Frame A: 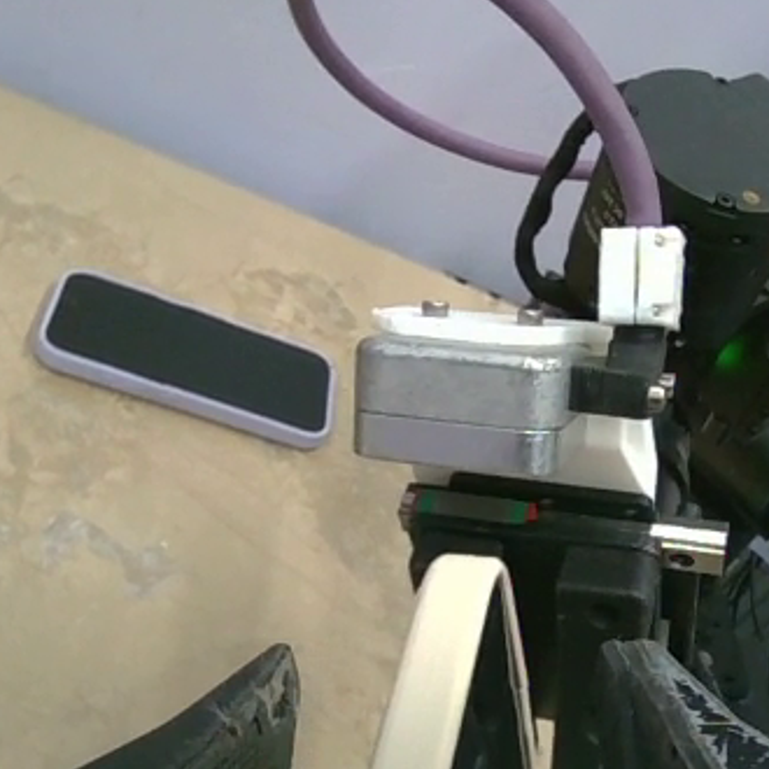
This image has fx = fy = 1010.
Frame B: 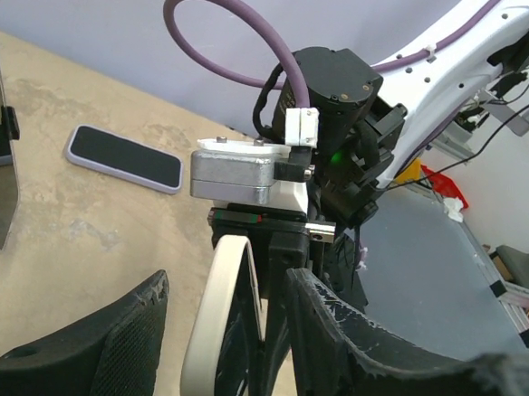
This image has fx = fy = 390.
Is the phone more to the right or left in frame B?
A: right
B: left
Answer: B: left
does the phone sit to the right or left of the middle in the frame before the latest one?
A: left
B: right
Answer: A: left
